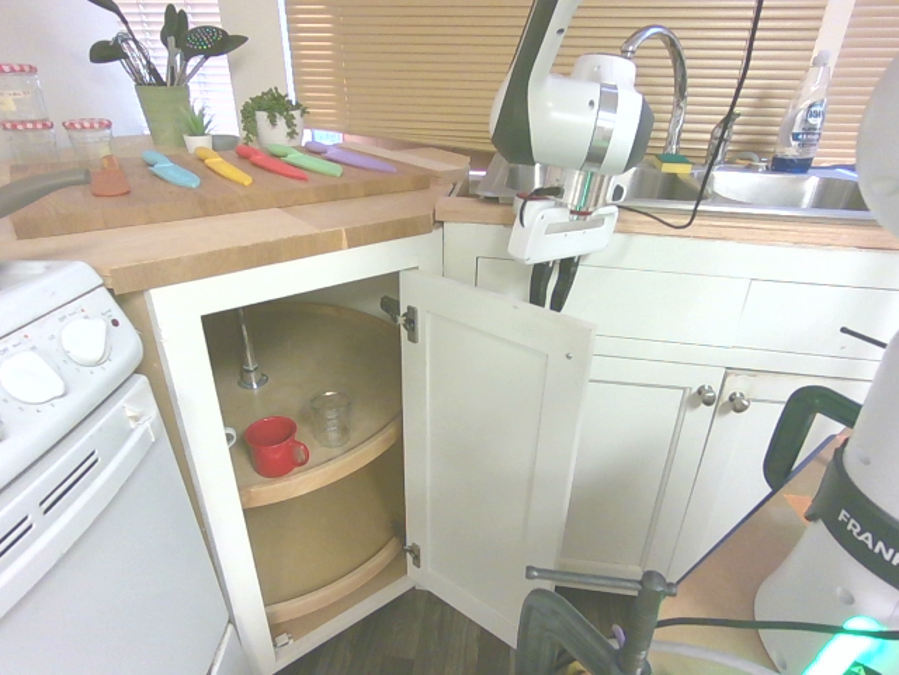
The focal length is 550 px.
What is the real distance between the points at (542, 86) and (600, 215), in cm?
26.0
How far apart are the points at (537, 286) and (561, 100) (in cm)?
26.6
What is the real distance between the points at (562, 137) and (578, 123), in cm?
2.1
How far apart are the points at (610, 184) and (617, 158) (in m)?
0.12
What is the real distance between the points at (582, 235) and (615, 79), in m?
0.21
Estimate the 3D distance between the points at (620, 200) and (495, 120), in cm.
25.7
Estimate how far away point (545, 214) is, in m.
0.69
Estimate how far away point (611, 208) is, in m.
0.77
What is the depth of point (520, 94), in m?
0.57
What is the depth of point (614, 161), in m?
0.60
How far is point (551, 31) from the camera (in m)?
0.52
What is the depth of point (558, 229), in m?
0.73
